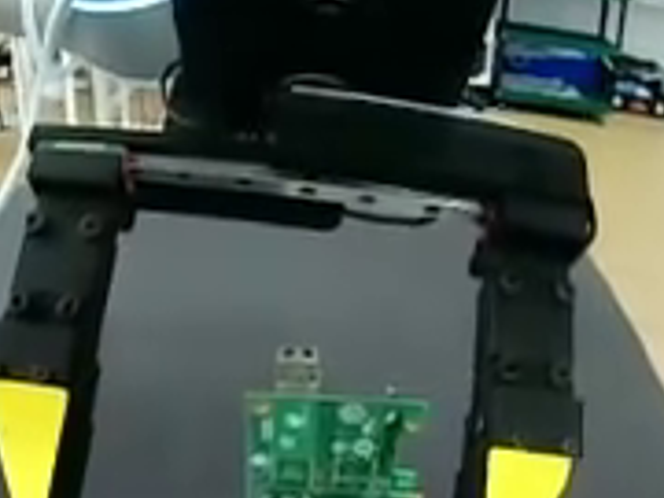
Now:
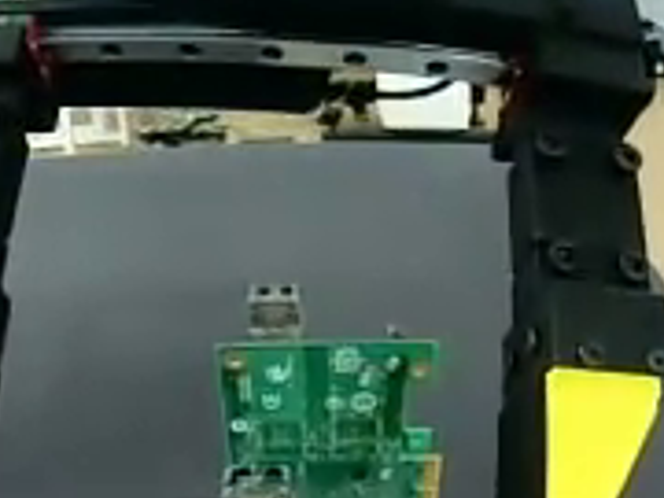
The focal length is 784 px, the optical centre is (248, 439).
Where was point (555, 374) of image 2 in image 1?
[495, 452]
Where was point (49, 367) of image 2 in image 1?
hidden
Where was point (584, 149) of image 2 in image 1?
[535, 283]
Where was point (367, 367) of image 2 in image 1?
[369, 419]
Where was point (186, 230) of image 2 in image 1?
[196, 264]
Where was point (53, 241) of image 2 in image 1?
hidden
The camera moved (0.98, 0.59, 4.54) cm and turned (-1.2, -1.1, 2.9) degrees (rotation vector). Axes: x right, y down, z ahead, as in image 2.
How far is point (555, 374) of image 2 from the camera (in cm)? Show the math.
In image 1: (495, 452)
Lens distortion: too large to triangulate
Depth by eye ≈ 10.5 cm
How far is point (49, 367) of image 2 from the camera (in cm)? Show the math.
In image 1: hidden, so can't triangulate
Depth by eye ≈ 48.3 cm
